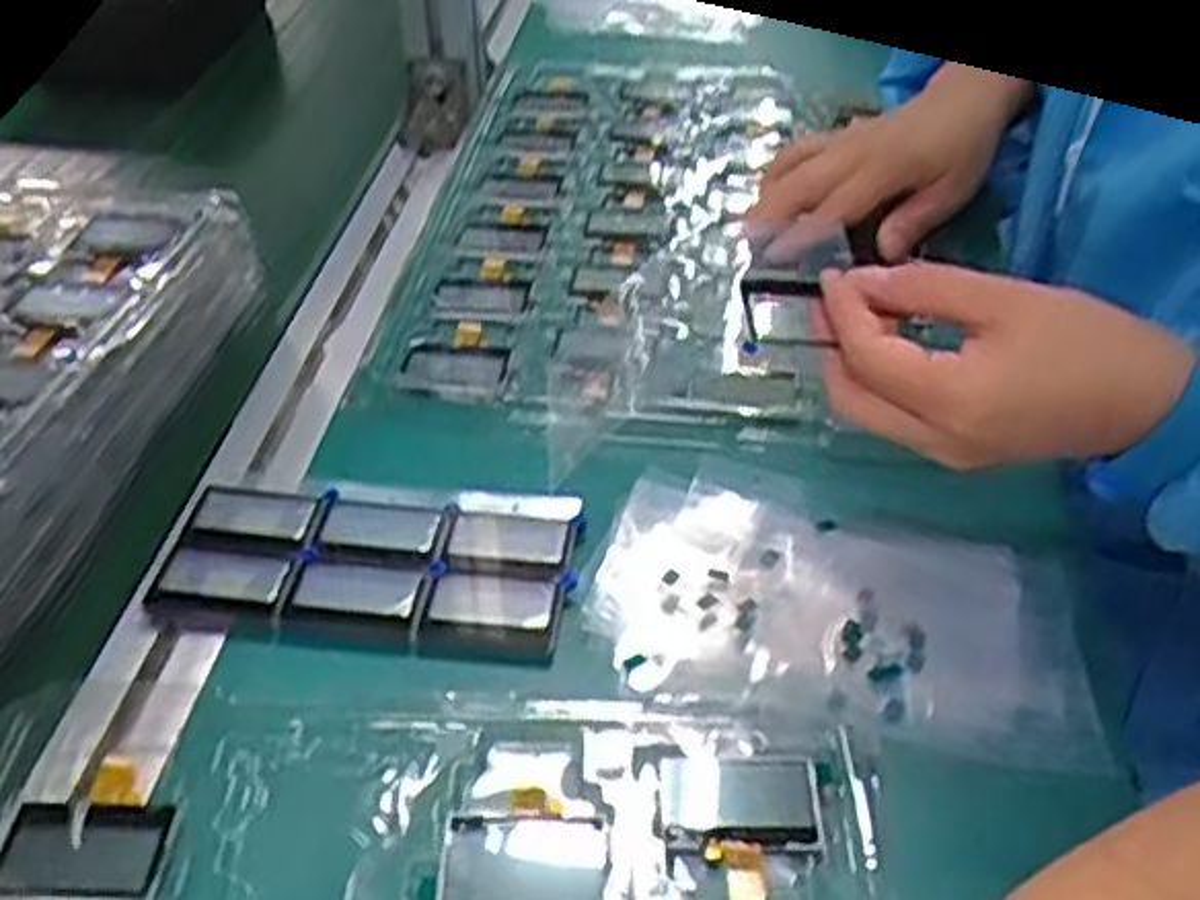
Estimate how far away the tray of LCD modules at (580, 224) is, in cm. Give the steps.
Edges: (368, 367), (808, 367)
Real span ≈ 23.1 cm
Span in the image = 808 − 368 = 440 px
Focal length ≈ 1210 px
Distance from the camera = focal length × real span ÷ span in the image = 1210 × 23.1 ÷ 440 = 63.5 cm
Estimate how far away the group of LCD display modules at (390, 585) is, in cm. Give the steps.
Edges: (159, 565), (574, 588)
Real span ≈ 14.9 cm
Span in the image = √((574 − 159)² + (588 − 565)²) = 416 px
Distance from the camera = focal length × real span ÷ span in the image = 1210 × 14.9 ÷ 416 = 43.3 cm
